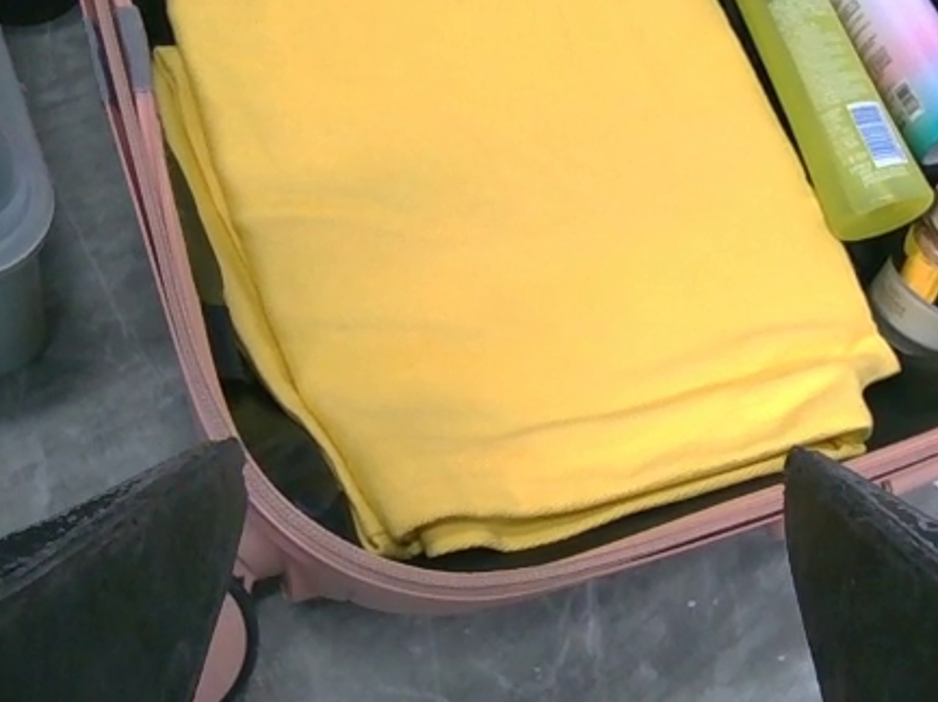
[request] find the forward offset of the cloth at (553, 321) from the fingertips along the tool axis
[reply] 15 cm.
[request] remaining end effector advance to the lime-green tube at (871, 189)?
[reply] 23 cm.
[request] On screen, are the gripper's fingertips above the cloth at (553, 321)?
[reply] No.
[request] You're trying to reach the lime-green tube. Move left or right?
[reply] Right.
